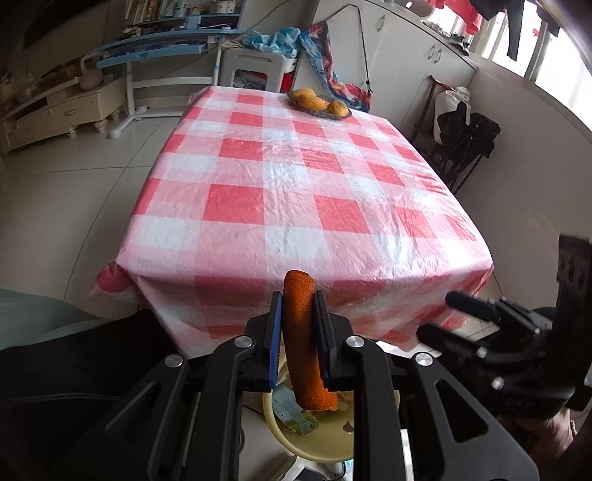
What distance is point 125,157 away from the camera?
82.9 centimetres

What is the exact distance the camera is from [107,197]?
0.671m

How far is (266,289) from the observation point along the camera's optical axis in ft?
0.575

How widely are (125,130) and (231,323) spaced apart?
1411mm

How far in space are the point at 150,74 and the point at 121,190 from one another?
0.932 metres

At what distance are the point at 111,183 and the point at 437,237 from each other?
1097 millimetres

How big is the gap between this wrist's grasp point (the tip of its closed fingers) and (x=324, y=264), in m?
0.066

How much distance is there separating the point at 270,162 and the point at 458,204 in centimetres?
34.6

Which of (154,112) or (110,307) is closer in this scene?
(110,307)

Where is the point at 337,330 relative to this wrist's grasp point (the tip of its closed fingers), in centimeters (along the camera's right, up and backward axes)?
(1.8, -0.2, 4.4)

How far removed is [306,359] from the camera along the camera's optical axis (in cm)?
9.1

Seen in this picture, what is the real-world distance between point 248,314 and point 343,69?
52.46 inches

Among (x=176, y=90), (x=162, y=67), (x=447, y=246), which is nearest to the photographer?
(x=447, y=246)

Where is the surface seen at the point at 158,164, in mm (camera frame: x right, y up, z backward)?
(-155, 87, -217)

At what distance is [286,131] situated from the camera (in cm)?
33.9

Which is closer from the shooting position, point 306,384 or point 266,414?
point 306,384

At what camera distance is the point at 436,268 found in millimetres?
223

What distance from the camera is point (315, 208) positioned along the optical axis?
0.235 m

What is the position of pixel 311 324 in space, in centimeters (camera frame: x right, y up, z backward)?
(0.8, -4.0, -10.3)

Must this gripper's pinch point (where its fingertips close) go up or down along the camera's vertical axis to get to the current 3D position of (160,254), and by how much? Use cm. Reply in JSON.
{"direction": "up", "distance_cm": 2.4}

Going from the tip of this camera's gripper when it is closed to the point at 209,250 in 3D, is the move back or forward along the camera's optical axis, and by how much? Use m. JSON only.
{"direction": "forward", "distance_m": 0.040}

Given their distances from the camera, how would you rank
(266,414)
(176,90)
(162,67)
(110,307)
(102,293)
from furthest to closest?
1. (176,90)
2. (162,67)
3. (110,307)
4. (266,414)
5. (102,293)

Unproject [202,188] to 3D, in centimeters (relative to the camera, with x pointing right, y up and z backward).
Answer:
(-9.2, 5.3, -21.3)

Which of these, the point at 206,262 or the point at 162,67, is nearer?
the point at 206,262

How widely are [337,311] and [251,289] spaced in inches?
4.59

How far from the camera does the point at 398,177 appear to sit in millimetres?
336

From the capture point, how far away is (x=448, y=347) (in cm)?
10.9
